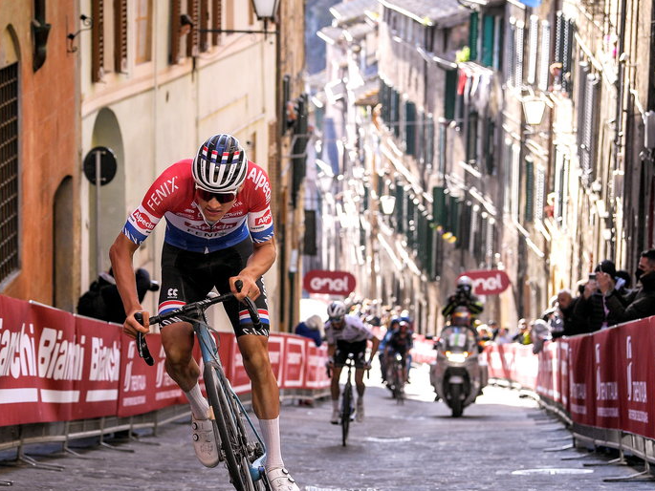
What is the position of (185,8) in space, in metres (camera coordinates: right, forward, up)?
(-2.44, 27.54, 4.07)

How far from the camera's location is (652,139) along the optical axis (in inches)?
947

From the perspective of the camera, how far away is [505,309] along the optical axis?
2018 inches

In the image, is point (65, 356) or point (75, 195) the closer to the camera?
point (65, 356)

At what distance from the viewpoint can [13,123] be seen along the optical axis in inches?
706

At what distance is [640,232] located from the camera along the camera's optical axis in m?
26.8

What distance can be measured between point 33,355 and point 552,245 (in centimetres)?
3105

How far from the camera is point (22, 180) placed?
711 inches

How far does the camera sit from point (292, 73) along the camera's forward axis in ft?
159

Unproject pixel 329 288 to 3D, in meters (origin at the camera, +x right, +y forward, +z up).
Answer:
(0.05, 44.91, -1.22)

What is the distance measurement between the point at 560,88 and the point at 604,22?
25.5ft

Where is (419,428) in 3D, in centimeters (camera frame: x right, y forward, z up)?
(122, 2144, -244)

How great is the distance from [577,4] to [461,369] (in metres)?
14.4

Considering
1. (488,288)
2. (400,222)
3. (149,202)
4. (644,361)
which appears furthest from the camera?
(400,222)

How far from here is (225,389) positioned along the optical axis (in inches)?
303

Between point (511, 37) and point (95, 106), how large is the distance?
1151 inches

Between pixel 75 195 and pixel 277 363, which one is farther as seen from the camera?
pixel 277 363

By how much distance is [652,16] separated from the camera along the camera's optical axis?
25.1 metres

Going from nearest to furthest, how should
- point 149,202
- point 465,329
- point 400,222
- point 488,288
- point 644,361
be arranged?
1. point 149,202
2. point 644,361
3. point 465,329
4. point 488,288
5. point 400,222

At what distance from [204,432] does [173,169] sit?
136 cm

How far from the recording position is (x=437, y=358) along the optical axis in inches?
996

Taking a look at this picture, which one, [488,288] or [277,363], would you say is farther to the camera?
[488,288]

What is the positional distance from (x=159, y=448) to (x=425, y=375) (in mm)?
32195
